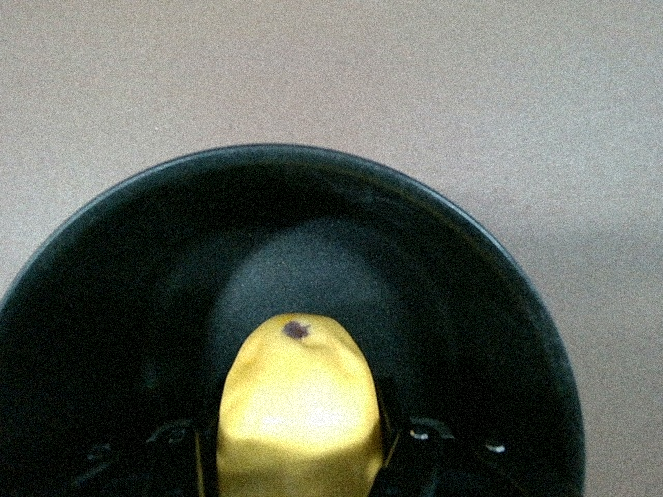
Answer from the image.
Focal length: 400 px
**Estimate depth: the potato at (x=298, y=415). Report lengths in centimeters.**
10.1 centimetres

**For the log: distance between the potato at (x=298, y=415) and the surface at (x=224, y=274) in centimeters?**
10.8 centimetres

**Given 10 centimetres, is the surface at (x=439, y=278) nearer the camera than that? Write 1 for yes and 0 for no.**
0

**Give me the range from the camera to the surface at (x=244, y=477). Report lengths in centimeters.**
10.2 centimetres

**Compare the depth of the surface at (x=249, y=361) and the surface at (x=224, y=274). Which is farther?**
the surface at (x=224, y=274)

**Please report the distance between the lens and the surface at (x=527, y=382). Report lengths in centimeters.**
12.6 centimetres

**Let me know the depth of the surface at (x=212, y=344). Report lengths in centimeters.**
19.8 centimetres

